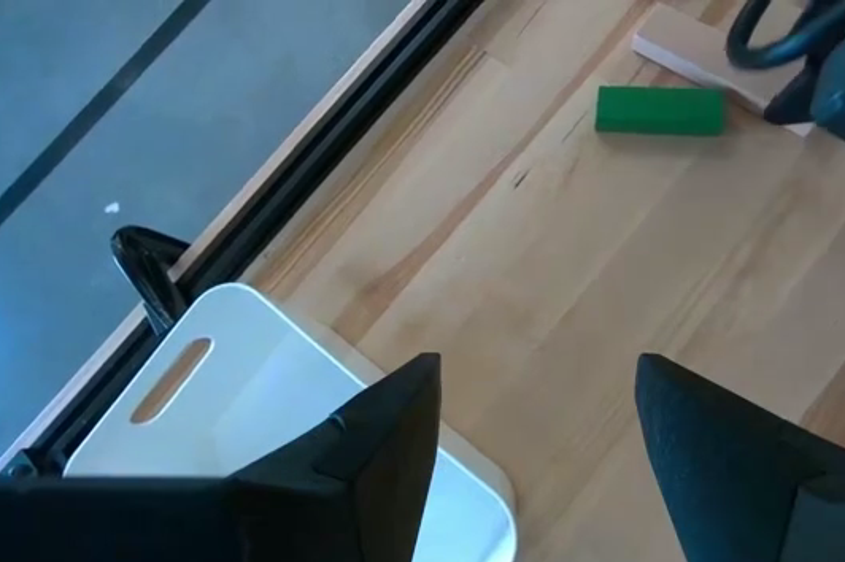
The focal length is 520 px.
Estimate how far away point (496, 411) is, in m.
0.303
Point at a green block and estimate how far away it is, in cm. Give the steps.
Position in the image: (636, 110)
Edges: (598, 109), (725, 112)
Apparent size = sqrt((725 - 598)^2 + (112 - 109)^2) = 127 px
Physical size ≈ 7.5 cm
Depth = focal length * physical size / apparent size = 520 * 7.5 / 127 = 30.7 cm
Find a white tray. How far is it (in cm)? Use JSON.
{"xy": [269, 381], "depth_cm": 32.4}
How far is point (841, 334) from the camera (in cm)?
28.4
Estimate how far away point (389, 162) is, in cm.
34.5
